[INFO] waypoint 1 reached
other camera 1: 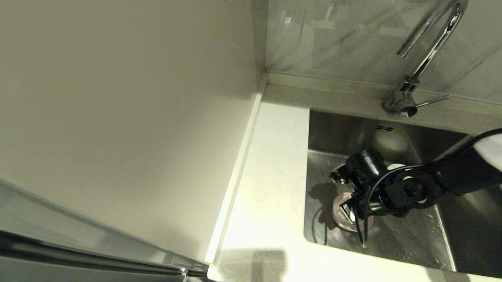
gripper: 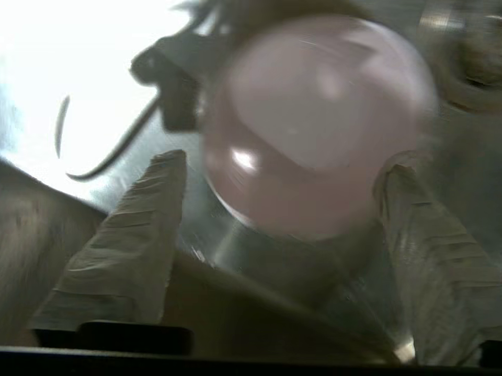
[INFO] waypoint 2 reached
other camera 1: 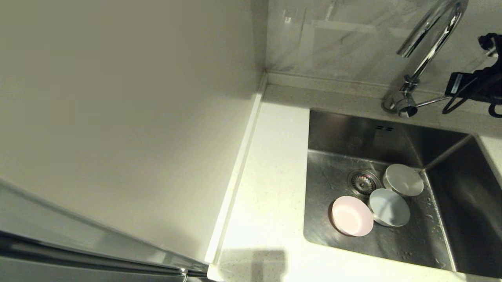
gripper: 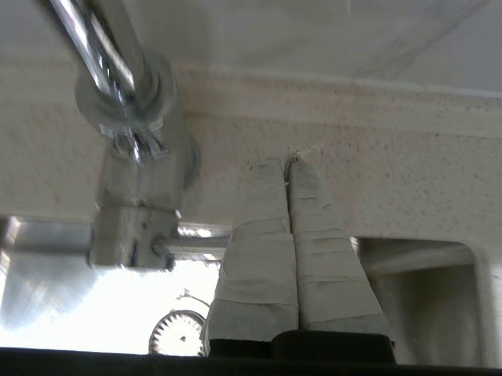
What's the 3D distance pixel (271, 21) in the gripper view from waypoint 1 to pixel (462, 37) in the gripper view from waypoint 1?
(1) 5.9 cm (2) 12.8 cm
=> (2)
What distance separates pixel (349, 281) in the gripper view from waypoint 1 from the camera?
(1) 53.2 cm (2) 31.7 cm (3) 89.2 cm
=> (2)
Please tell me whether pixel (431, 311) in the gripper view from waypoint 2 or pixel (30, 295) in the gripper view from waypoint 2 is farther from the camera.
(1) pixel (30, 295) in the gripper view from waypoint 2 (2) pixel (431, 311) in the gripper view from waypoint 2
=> (1)
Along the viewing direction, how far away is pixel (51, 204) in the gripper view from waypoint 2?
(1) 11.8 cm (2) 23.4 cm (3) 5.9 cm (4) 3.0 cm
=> (2)
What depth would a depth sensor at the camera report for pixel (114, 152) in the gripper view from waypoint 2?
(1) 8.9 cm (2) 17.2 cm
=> (2)
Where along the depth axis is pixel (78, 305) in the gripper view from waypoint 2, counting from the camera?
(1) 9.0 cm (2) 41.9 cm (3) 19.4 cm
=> (2)
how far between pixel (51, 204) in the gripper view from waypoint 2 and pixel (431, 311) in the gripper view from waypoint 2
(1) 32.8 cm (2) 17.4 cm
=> (1)
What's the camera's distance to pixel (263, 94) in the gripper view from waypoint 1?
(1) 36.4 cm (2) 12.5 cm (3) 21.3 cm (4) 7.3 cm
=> (3)
